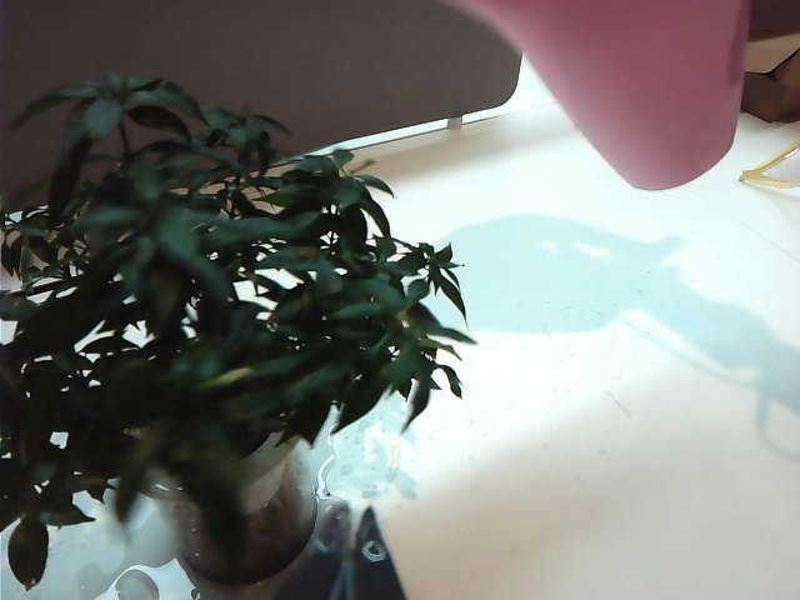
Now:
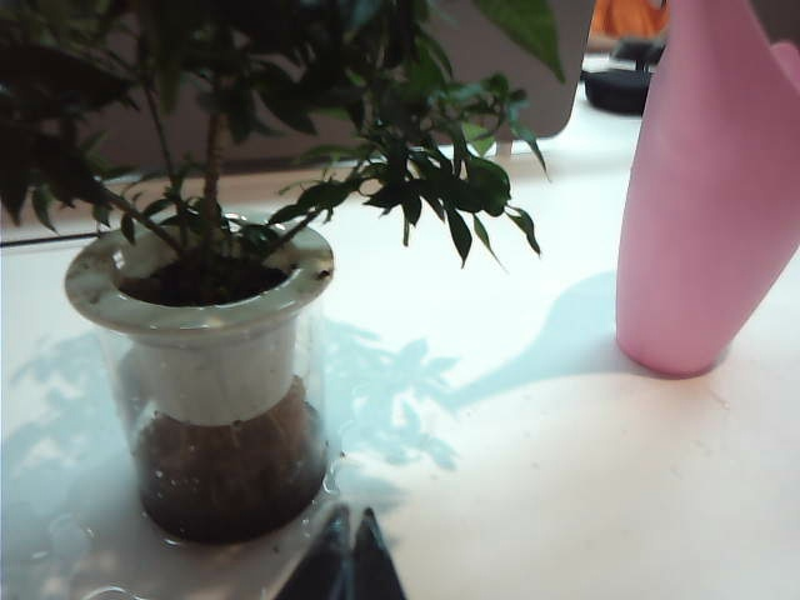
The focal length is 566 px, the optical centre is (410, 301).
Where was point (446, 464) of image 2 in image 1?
[409, 494]
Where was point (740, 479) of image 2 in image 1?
[629, 483]
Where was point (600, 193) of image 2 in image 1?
[543, 172]
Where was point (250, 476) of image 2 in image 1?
[263, 542]
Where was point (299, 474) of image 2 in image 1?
[298, 527]
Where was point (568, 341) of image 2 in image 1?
[506, 358]
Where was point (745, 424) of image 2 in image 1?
[639, 430]
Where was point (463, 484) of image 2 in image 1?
[422, 510]
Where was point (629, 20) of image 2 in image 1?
out of view
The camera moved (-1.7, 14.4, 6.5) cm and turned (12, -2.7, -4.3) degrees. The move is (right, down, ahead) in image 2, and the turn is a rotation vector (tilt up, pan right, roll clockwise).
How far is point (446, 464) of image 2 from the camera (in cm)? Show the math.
In image 1: (409, 494)
Lens distortion: small
With the camera's turn undone = (409, 494) rotated by (-12, 2.7, 4.3) degrees = (416, 639)
Disparity in y = 639 − 464 = 175 px
Pixels from centre = 639 − 301 = 338 px
Depth = (focal length × move down − pixels from centre × move ahead) / disparity = (566 × 14.4 − 338 × 6.5) / 175 = (8150.4 − 2197) / 175 = 5953.4 / 175 = 34.0 cm
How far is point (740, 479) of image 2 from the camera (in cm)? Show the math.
In image 1: (629, 483)
Lens distortion: small
With the camera's turn undone = (629, 483) rotated by (-12, 2.7, 4.3) degrees = (664, 651)
Disparity in y = 651 − 479 = 172 px
Pixels from centre = 651 − 301 = 350 px
Depth = (focal length × move down − pixels from centre × move ahead) / disparity = (566 × 14.4 − 350 × 6.5) / 172 = (8150.4 − 2275) / 172 = 5875.4 / 172 = 34.2 cm
